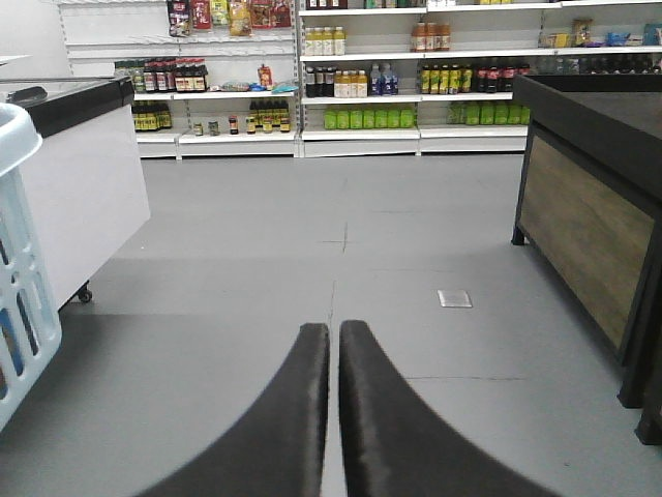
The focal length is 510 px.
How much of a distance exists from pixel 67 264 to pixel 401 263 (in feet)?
4.38

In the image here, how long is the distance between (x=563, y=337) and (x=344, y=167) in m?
2.20

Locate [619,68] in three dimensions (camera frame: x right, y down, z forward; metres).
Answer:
(2.097, -1.177, 3.707)

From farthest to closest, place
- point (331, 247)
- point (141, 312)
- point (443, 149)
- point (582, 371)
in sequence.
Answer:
point (443, 149)
point (331, 247)
point (141, 312)
point (582, 371)

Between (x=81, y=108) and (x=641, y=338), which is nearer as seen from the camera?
(x=641, y=338)

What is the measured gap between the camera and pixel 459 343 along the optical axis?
1697mm

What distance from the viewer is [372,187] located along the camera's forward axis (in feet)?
10.51

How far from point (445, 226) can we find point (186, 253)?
50.59 inches

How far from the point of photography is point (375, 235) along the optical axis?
8.320 feet

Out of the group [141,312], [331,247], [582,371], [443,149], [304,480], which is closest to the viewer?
[304,480]

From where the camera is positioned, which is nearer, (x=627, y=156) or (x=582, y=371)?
(x=627, y=156)

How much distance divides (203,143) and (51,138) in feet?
8.70

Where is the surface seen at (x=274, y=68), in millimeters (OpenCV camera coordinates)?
(-418, -1289, 4048)

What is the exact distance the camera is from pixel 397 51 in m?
3.95

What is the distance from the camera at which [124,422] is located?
1411 millimetres

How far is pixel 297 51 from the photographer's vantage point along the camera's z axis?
13.030ft

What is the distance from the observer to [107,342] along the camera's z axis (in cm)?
176.3

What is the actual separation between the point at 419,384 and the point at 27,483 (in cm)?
104.0

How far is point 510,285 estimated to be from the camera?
2.03 metres

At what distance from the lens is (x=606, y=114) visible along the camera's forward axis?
1.33m

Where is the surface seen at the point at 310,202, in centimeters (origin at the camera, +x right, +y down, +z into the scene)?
(-9.9, -17.6, 299.9)

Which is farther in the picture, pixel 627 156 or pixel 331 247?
pixel 331 247

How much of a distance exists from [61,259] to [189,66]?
282.2 cm
